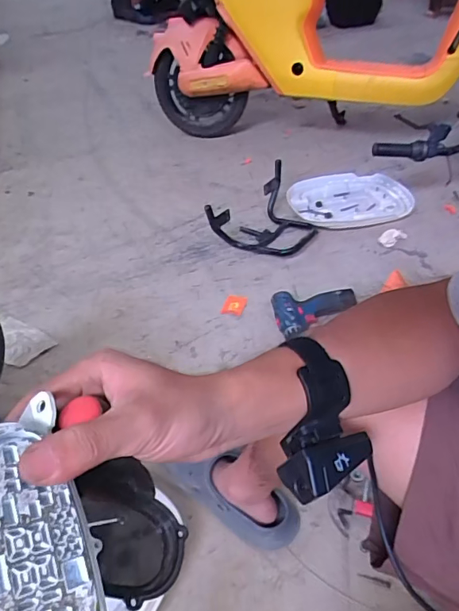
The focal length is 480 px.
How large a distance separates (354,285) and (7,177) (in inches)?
51.47

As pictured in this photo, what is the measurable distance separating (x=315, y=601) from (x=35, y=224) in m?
1.273

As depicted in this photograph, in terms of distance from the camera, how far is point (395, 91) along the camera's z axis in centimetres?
157.6

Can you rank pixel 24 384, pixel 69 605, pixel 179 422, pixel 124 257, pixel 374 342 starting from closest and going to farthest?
pixel 69 605, pixel 179 422, pixel 374 342, pixel 24 384, pixel 124 257

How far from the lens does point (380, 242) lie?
1.299m

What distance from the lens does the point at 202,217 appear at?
147.5 centimetres

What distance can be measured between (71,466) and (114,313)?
3.118 ft

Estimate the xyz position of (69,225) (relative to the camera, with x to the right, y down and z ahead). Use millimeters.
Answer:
(-488, -243, 1448)

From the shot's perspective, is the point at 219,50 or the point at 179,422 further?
the point at 219,50

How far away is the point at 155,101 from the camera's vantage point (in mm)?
2311

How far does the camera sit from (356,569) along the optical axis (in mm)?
688

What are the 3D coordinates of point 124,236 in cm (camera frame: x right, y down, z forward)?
(-31.1, -20.6, 140.5)

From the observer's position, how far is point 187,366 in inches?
39.34

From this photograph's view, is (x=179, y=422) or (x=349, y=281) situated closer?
(x=179, y=422)

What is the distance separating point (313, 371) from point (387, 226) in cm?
113.4

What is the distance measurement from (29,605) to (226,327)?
0.913 metres

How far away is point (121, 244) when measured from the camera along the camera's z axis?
1.369m

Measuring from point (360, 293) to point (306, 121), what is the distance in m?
1.151

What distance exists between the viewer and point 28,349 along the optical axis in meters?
1.049

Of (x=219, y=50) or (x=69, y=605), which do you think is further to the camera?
(x=219, y=50)

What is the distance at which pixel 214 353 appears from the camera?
1.031 m

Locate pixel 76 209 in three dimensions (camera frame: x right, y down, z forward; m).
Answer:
(-0.488, -0.308, 1.518)

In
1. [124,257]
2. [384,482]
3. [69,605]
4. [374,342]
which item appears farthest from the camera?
[124,257]
